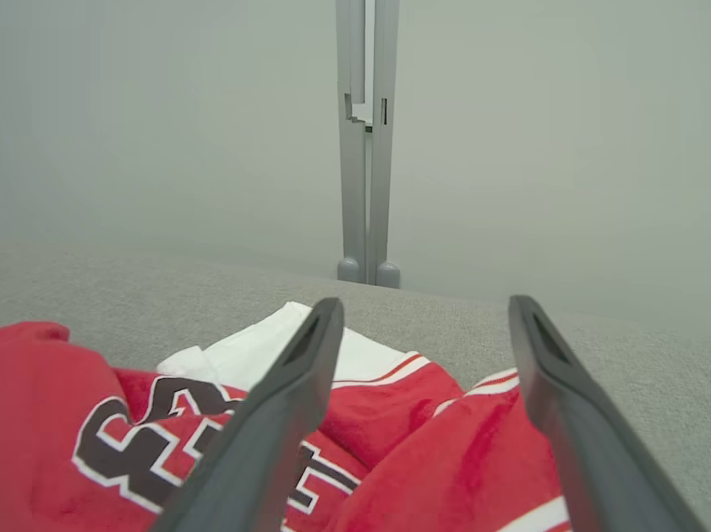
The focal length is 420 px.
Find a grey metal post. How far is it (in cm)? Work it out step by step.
Position in the image: (367, 141)
Edge pixels: (339, 130), (392, 130)
Apparent size = 392 - 339 = 53 px
Physical size ≈ 8.1 cm
Distance = focal length * physical size / apparent size = 420 * 8.1 / 53 = 64.2 cm
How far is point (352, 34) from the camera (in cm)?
56.3
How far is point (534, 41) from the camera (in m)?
0.53
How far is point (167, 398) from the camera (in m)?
0.23
